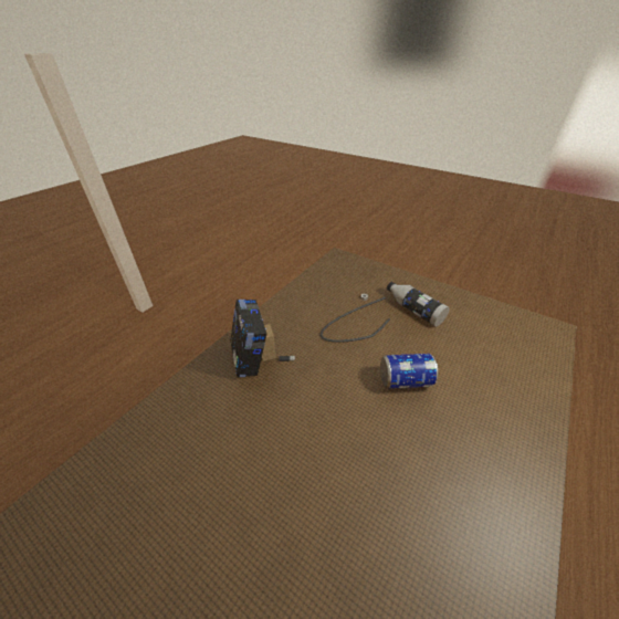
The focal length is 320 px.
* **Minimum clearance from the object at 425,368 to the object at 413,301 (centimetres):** 14.8
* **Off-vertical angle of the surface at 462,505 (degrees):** 90
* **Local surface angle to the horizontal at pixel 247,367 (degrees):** 90
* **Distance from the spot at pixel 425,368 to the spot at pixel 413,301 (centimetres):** 26.2
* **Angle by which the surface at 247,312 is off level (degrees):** 14
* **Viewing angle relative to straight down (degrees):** 50
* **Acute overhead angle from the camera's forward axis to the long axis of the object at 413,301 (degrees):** 39
